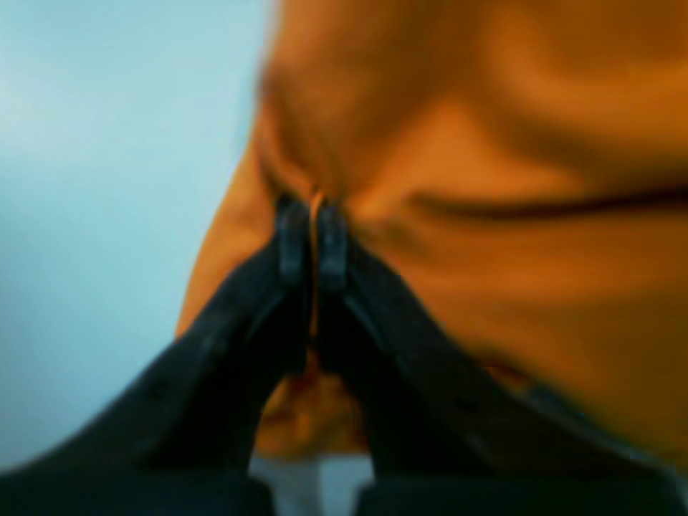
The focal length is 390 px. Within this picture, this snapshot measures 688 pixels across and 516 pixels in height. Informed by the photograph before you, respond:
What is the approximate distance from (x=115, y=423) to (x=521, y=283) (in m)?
0.112

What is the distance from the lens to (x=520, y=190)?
0.388 ft

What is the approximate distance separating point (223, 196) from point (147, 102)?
46 mm

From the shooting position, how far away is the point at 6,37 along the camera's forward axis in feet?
0.491

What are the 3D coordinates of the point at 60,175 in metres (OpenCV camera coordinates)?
(-0.122, -0.035, 0.159)

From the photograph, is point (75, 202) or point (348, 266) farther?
point (75, 202)

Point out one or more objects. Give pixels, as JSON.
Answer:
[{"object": "t-shirt", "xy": [531, 286]}]

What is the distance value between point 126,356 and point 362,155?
136 millimetres

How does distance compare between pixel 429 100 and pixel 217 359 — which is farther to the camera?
pixel 429 100

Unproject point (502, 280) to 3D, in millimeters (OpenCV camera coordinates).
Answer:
(48, 7, 123)

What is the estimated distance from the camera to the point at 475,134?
4.75 inches

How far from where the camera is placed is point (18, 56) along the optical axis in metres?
0.151

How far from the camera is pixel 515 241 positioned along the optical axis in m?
0.123

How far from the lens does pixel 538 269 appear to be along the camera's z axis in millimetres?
122

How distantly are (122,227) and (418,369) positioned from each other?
14.6cm

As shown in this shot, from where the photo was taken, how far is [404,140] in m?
0.122

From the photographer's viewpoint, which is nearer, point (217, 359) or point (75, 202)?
point (217, 359)

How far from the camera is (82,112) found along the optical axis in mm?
151
